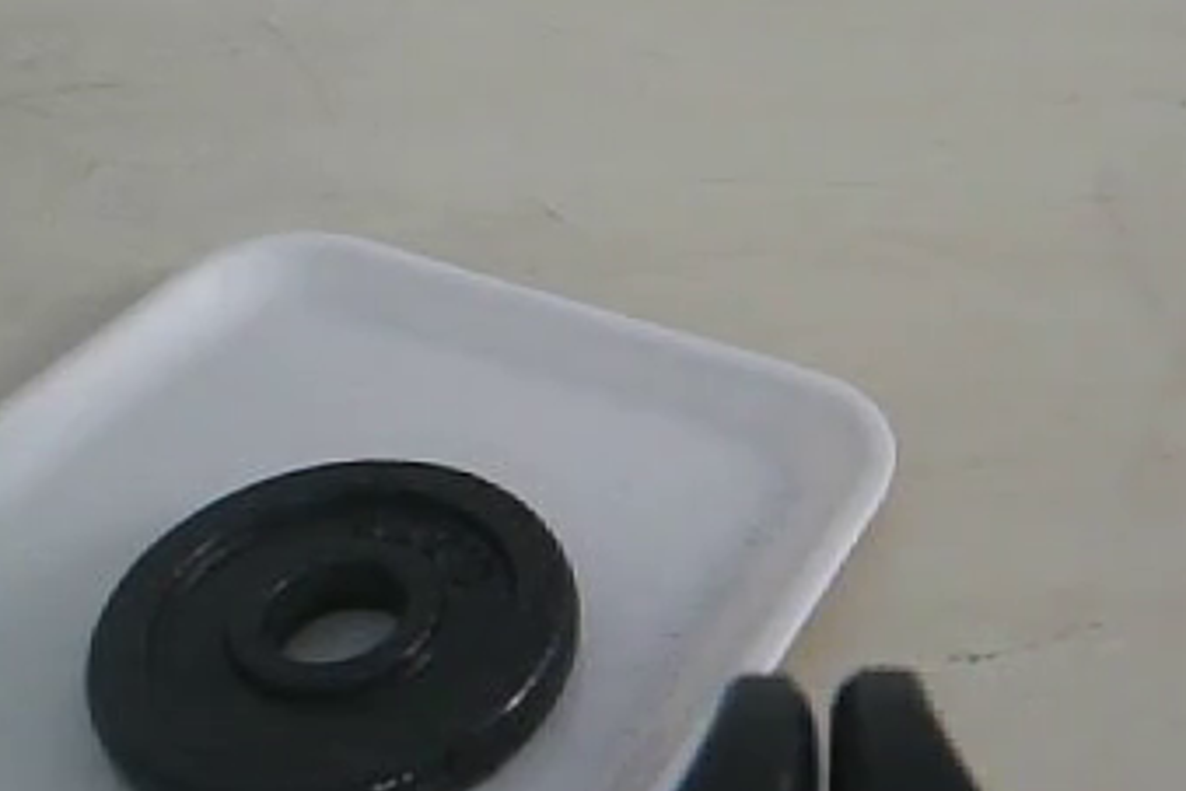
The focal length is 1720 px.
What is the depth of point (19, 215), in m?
0.485
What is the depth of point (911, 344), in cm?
44.1
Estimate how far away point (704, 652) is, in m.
0.354
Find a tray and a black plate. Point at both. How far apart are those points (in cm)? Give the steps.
Tray: pixel (624, 442), depth ≈ 40.7 cm
Black plate: pixel (334, 645), depth ≈ 35.3 cm
Difference in the image plane ≈ 6.4 cm
Depth difference = 40.7 − 35.3 = 5.4 cm
Straight-line distance = √(difference in the image plane² + depth difference²) = √(6.4² + 5.4²) = 8.4 cm
